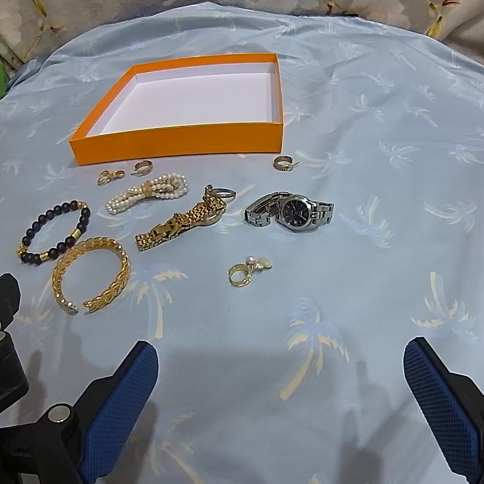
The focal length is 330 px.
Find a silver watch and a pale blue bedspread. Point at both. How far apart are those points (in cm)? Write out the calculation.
Silver watch: at (293, 210), depth ≈ 22.0 cm
Pale blue bedspread: at (281, 455), depth ≈ 13.5 cm
Offset in the image plane ≈ 12.6 cm
Depth offset = 22.0 - 13.5 = 8.5 cm
Straight-line distance = √(offset in the image plane² + depth offset²) = √(12.6² + 8.5²) = 15.2 cm
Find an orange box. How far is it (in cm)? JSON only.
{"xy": [208, 103], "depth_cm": 34.2}
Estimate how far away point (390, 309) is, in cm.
18.8
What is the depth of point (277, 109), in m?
0.316
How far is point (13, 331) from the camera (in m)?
0.161
